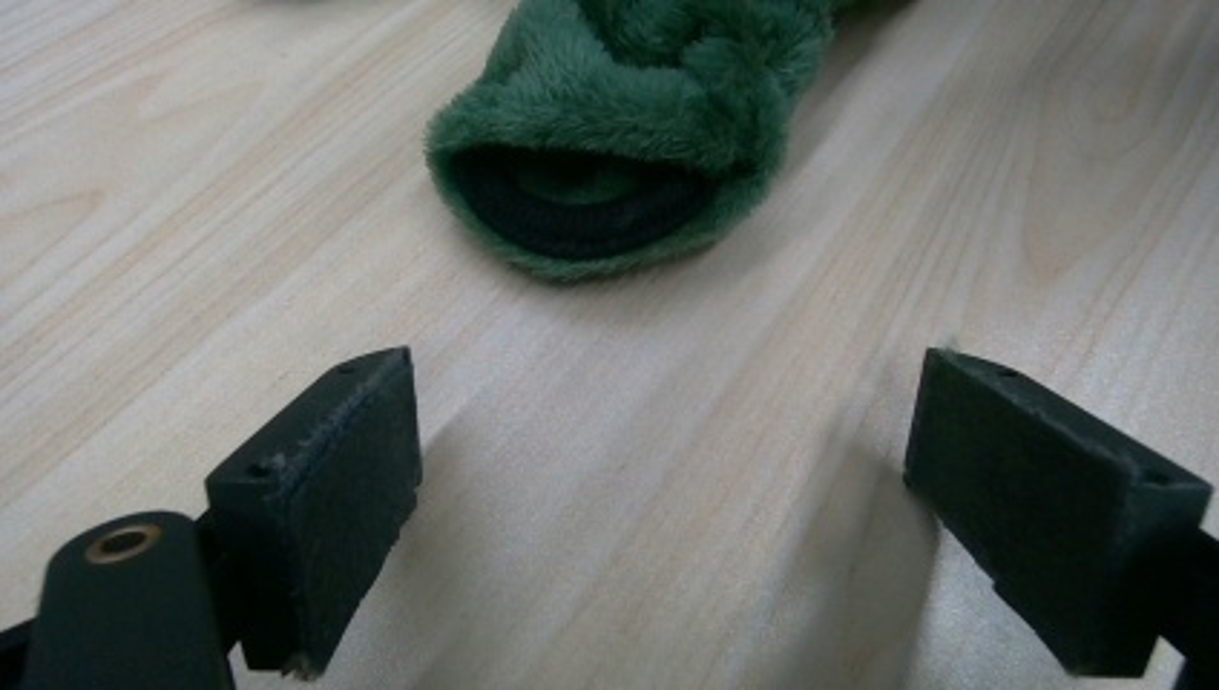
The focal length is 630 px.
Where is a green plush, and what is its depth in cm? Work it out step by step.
Location: (608, 142)
Edges: (429, 139), (783, 139)
Size in the image = 783 - 429 = 354 px
True size ~ 6.0 cm
Distance from the camera = focal length * true size / size in the image = 630 * 6.0 / 354 = 10.7 cm
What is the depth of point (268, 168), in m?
0.14
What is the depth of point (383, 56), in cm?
15.3
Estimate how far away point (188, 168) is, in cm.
13.5
